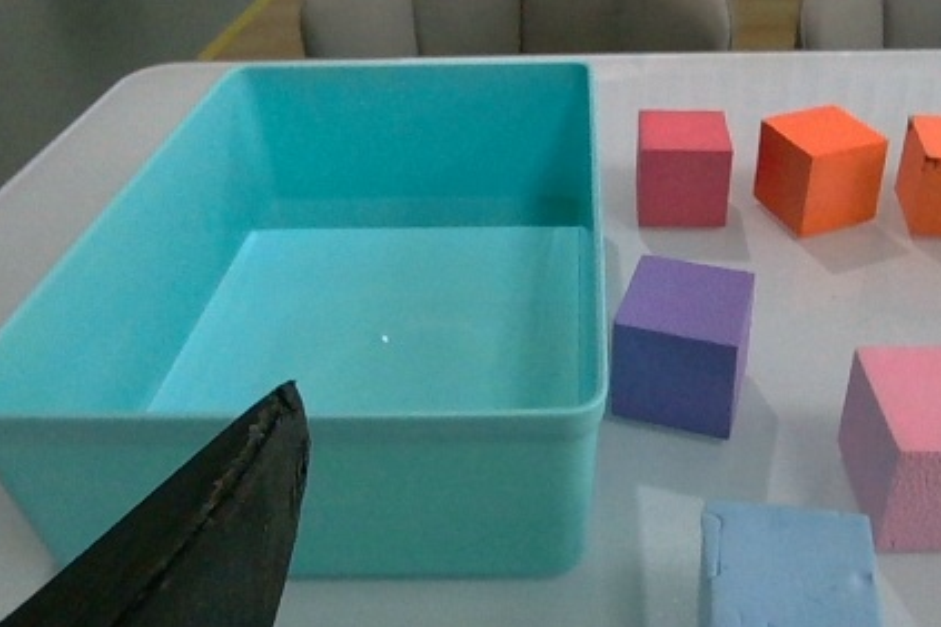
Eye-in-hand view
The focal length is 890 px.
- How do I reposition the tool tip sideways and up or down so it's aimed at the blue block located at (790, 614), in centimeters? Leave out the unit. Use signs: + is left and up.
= -6.4, -19.0
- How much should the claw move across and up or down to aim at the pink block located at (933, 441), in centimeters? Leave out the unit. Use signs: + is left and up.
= -13.5, -18.8
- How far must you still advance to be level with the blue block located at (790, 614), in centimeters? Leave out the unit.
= 9.9
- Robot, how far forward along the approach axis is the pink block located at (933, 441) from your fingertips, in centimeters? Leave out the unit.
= 17.1
